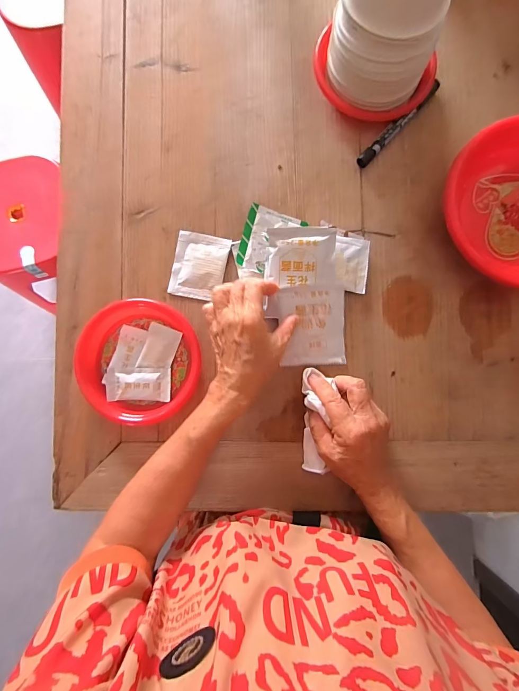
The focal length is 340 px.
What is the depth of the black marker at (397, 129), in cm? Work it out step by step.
Edges: (439, 82), (358, 166)
Actual size across the line of sight ≈ 14.3 cm
Size in pixels = √((439 - 358)² + (166 - 82)²) = 117 px
Distance from the camera = focal length × actual size / size in pixels = 340 × 14.3 / 117 = 41.6 cm
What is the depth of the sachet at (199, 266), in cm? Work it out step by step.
Edges: (205, 234), (192, 299)
Actual size across the line of sight ≈ 8.1 cm
Size in pixels = √((205 - 192)² + (299 - 234)²) = 66 px
Distance from the camera = focal length × actual size / size in pixels = 340 × 8.1 / 66 = 41.7 cm
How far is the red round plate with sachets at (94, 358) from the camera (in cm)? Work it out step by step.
Edges: (73, 362), (201, 362)
Actual size across the line of sight ≈ 15.1 cm
Size in pixels = 201 - 73 = 128 px
Distance from the camera = focal length × actual size / size in pixels = 340 × 15.1 / 128 = 40.1 cm
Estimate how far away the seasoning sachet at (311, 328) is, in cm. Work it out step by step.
Edges: (309, 285), (309, 366)
Actual size across the line of sight ≈ 9.5 cm
Size in pixels = 366 - 285 = 81 px
Distance from the camera = focal length × actual size / size in pixels = 340 × 9.5 / 81 = 39.9 cm
